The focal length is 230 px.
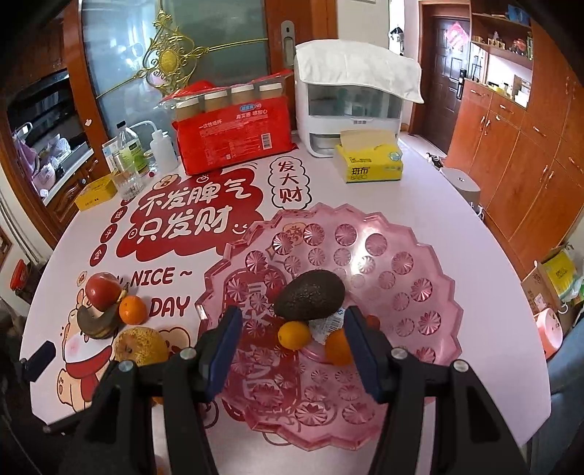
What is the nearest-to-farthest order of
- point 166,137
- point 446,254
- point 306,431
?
1. point 306,431
2. point 446,254
3. point 166,137

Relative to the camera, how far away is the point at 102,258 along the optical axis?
34.7 cm

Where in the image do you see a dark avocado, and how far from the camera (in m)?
(309, 295), 0.231 m

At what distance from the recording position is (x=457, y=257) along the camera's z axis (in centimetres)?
30.5

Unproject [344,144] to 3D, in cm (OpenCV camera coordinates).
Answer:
(10.9, -22.7, 42.7)

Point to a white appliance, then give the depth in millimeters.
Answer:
[350,110], 419 millimeters

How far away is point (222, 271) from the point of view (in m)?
0.236

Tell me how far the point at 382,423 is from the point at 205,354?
157 millimetres

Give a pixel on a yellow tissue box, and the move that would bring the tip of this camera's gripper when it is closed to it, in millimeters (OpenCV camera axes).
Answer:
(372, 161), offset (162, -220, 278)

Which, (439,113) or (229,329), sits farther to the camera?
(439,113)

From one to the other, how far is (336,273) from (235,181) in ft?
1.049

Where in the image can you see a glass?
(128, 179)

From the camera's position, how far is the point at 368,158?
1.346 feet

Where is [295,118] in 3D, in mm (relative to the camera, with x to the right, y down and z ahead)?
(9, -370, 546)

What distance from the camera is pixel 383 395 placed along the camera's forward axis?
61 millimetres

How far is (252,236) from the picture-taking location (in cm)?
26.7

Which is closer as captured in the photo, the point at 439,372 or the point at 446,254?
the point at 439,372

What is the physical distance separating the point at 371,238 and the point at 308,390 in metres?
0.200

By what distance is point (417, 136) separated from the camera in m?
2.464

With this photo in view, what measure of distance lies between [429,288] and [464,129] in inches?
80.29

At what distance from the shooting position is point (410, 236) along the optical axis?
25.1 cm

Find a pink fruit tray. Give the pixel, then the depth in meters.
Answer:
[402, 263], 0.256 meters
